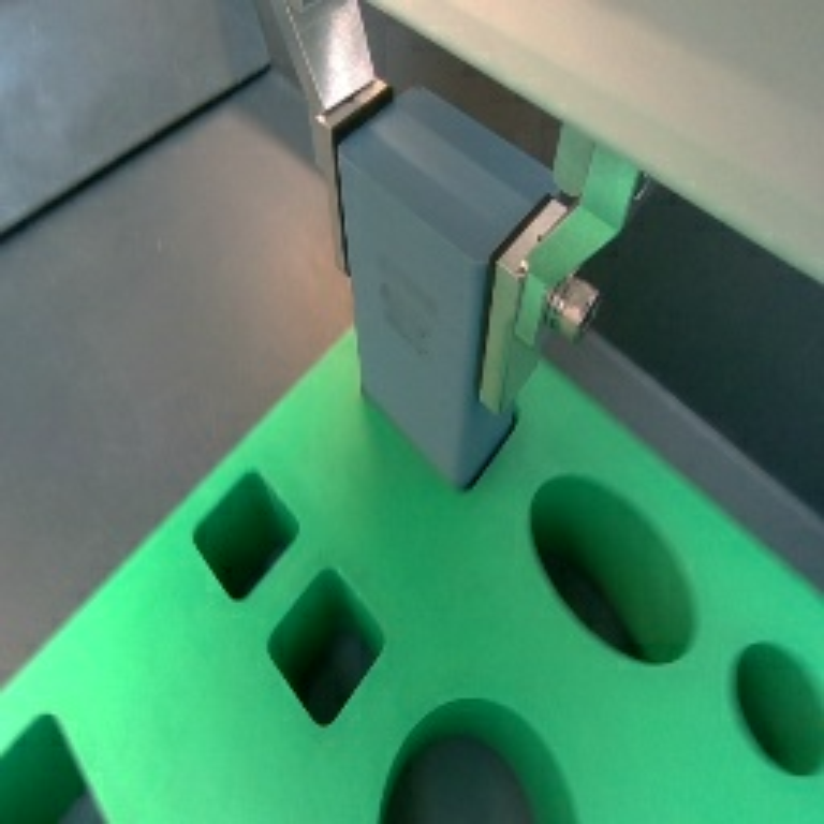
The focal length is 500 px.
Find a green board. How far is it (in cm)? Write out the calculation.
Position in the image: (323, 609)
Opposite edges: (114, 579), (796, 579)
Apparent span = 796 − 114 = 682 px
Actual span ≈ 21.3 cm
Distance from the camera = focal length × actual span ÷ apparent span = 500 × 21.3 ÷ 682 = 15.6 cm
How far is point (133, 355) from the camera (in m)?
0.26
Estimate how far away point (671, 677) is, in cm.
14.3
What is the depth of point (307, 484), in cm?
16.9
